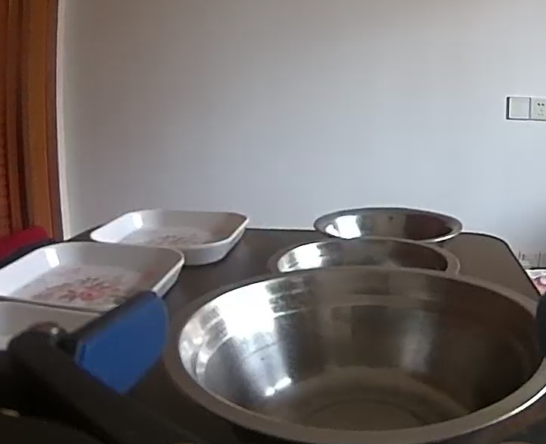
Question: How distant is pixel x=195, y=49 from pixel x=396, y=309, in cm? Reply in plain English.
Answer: The straight-line distance between pixel x=396, y=309 and pixel x=195, y=49 is 196.4 centimetres.

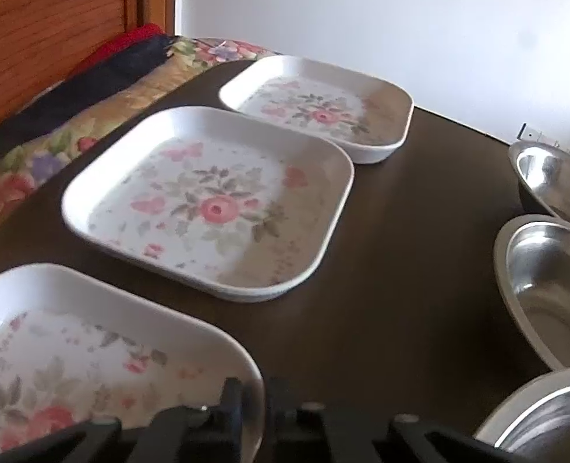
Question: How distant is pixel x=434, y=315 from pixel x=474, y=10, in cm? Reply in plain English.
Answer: The straight-line distance between pixel x=474, y=10 and pixel x=434, y=315 is 170.0 centimetres.

